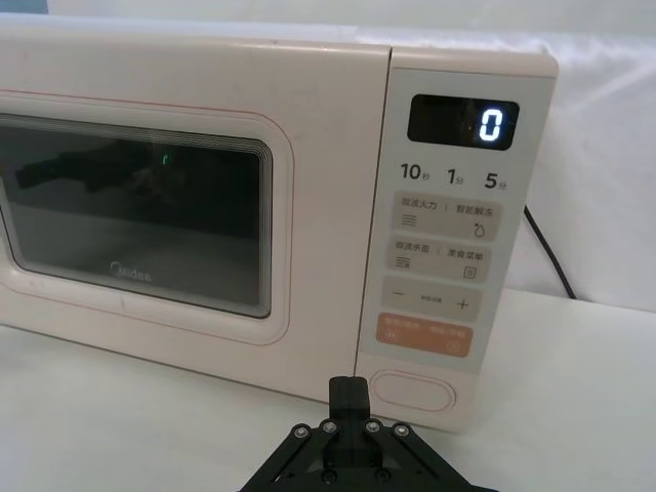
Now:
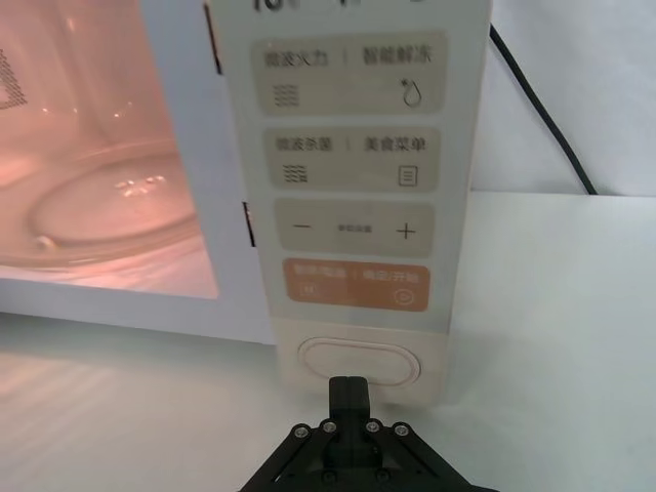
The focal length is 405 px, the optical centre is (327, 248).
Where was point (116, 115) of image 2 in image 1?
hidden
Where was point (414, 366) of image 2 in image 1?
[451, 397]
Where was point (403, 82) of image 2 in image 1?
[476, 224]
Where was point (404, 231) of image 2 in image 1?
[461, 304]
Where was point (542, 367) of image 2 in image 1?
[534, 419]
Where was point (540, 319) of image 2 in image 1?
[532, 386]
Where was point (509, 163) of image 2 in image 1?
[510, 265]
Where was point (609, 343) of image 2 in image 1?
[582, 408]
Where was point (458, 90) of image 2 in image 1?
[504, 232]
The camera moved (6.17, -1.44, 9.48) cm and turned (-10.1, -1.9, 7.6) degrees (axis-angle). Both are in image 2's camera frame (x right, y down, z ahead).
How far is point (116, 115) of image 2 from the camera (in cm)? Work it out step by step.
In image 1: hidden, so can't triangulate
Depth by eye ≈ 45.2 cm
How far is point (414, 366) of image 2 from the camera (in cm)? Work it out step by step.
In image 1: (451, 397)
Lens distortion: small
With the camera's turn undone = (451, 397) rotated by (10.1, 1.9, -7.6) degrees = (474, 304)
Shift in y = 304 − 366 = -62 px
Pixels from centre = 304 − 248 = 56 px
Depth = (focal length × move down − pixels from centre × move ahead) / shift = (405 × (-1.44) − 56 × 9.48) / (-62) = (-583.2 − 530.88) / (-62) = -1114.08 / (-62) = 18.0 cm
